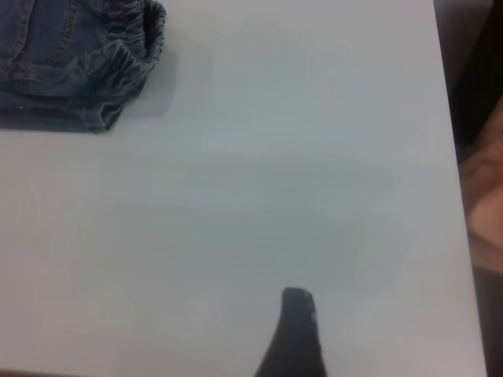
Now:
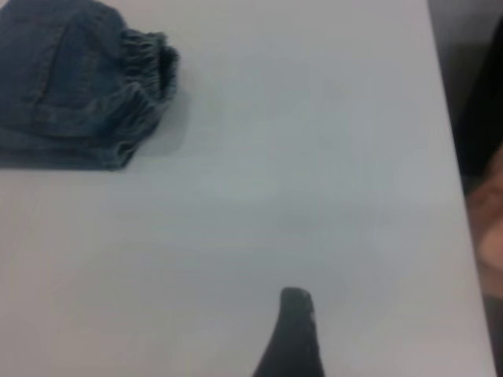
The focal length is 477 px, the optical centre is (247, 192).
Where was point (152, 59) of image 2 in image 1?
[136, 14]
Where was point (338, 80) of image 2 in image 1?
[333, 42]
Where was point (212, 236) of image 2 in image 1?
[199, 203]
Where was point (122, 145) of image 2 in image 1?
[105, 107]
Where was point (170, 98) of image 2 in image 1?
[157, 57]
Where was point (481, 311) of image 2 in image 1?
[469, 283]
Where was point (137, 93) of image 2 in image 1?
[121, 51]
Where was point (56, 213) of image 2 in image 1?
[37, 176]
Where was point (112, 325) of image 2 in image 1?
[95, 292]
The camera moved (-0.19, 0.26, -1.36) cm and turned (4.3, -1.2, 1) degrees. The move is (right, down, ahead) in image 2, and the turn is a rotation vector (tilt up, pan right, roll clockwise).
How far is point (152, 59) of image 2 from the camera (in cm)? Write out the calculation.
Same point in image 1: (136, 14)
Lens distortion: small
With the camera's turn undone = (136, 14) rotated by (-4.3, 1.2, -1) degrees = (146, 56)
Disparity in x = 146 - 152 = -6 px, too small to triangulate
Estimated depth ≈ 49.3 cm
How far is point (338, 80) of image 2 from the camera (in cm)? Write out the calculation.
Same point in image 1: (333, 42)
Lens distortion: small
With the camera's turn undone = (333, 42) rotated by (-4.3, 1.2, -1) degrees = (339, 78)
Disparity in y = 78 - 80 = -2 px, too small to triangulate
Estimated depth ≈ 57.8 cm
